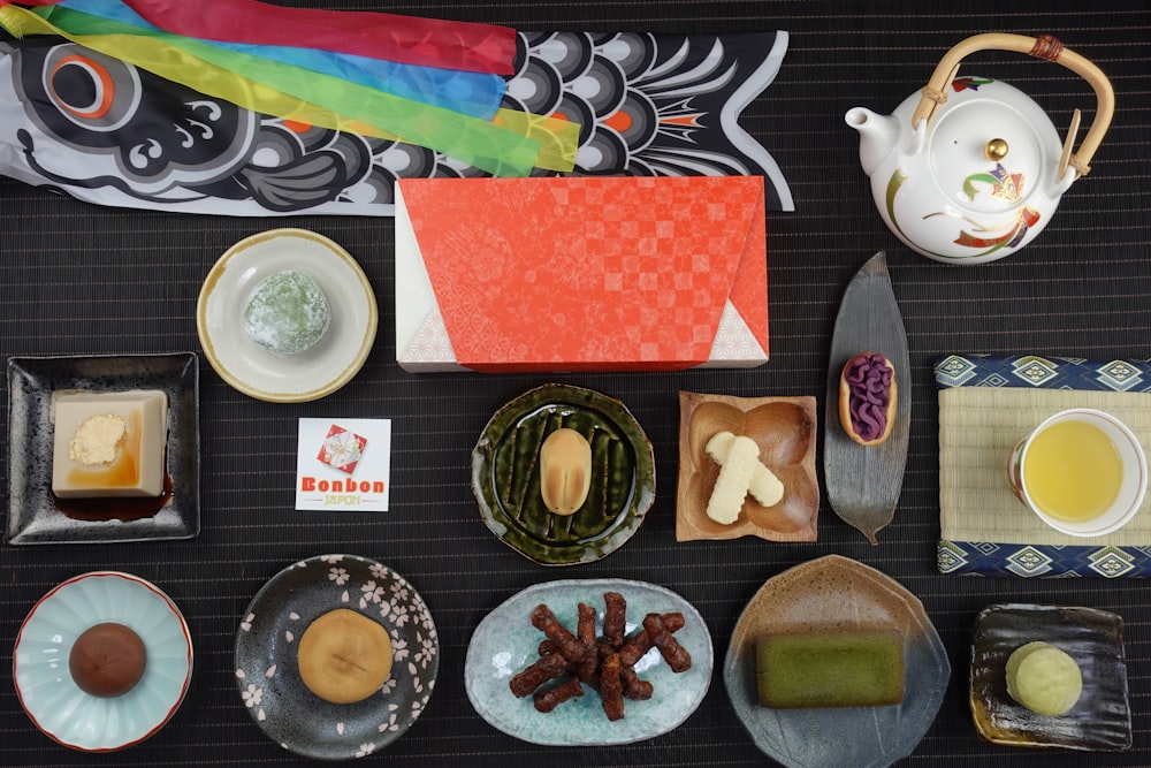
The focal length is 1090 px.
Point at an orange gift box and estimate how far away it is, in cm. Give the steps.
Position in the image: (579, 273)
Edges: (396, 276), (765, 273)
Span in pixels = sqrt((765 - 396)^2 + (276 - 273)^2) = 369 px
Real span: about 23.5 cm
Depth = focal length * real span / span in pixels = 1090 * 23.5 / 369 = 69.4 cm
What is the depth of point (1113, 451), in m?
0.696
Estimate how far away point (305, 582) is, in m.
0.718
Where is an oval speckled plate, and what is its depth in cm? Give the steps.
Position in the image: (586, 711)
Edges: (464, 667), (713, 662)
Span in pixels = sqrt((713 - 464)^2 + (667 - 662)^2) = 249 px
Real span: about 16.4 cm
Depth = focal length * real span / span in pixels = 1090 * 16.4 / 249 = 71.8 cm
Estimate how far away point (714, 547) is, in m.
0.737
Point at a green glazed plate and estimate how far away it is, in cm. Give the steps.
Position in the image: (523, 474)
Edges: (472, 458), (654, 493)
Span in pixels = sqrt((654 - 472)^2 + (493 - 458)^2) = 185 px
Real span: about 12.2 cm
Depth = focal length * real span / span in pixels = 1090 * 12.2 / 185 = 71.9 cm
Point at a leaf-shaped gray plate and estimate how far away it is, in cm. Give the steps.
Position in the image: (844, 457)
Edges: (867, 538), (871, 257)
Span in pixels = sqrt((871 - 867)^2 + (538 - 257)^2) = 281 px
Real span: about 18.9 cm
Depth = focal length * real span / span in pixels = 1090 * 18.9 / 281 = 73.3 cm
